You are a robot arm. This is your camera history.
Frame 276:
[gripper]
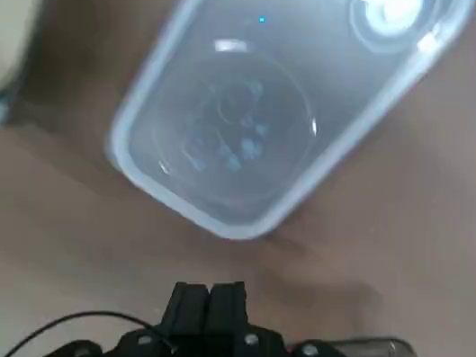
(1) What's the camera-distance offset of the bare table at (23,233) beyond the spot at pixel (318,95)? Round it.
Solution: 6cm
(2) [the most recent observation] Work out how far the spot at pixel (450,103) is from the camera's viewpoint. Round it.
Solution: 18cm
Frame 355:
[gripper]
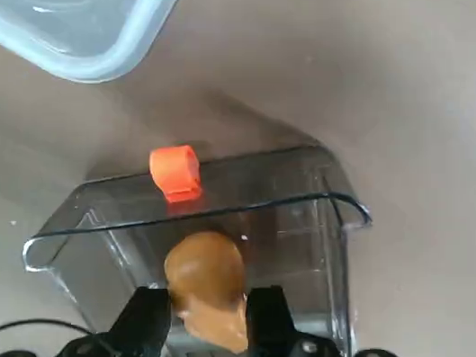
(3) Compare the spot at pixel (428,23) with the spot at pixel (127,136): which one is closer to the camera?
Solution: the spot at pixel (428,23)
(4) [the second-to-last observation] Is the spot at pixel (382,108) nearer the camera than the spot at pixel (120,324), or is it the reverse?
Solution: the spot at pixel (382,108)
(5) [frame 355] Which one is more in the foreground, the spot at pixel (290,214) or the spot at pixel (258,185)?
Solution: the spot at pixel (258,185)
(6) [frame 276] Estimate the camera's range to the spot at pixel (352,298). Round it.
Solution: 25cm
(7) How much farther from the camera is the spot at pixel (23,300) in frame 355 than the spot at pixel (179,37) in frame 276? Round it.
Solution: 4cm
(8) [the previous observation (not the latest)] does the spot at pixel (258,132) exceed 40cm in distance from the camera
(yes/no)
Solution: no
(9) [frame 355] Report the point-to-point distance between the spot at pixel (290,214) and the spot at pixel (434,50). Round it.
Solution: 9cm
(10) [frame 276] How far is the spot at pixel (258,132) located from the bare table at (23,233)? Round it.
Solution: 18cm
